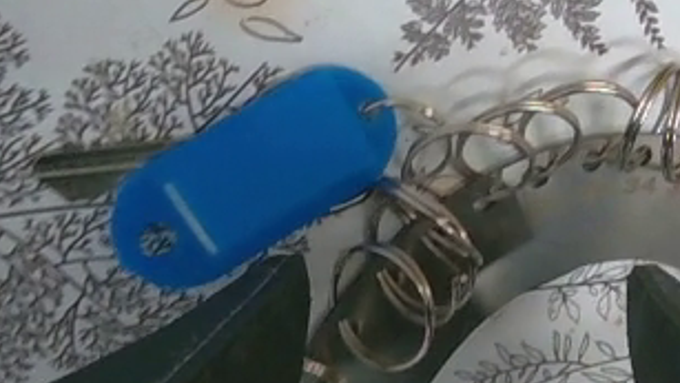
Find the distance between the small blue tag at (304, 147) and the camera. I need it in cm. Tell me briefly.
It's about 13.9 cm away.
Judging by the image, how wide do you think the small blue tag at (304, 147) is? I need it in cm. Tell me briefly.
Roughly 2.1 cm.
What is the true length of the small blue tag at (304, 147), not its size in pixels? I need it in cm. Tell me briefly.
It comes to about 4.7 cm.
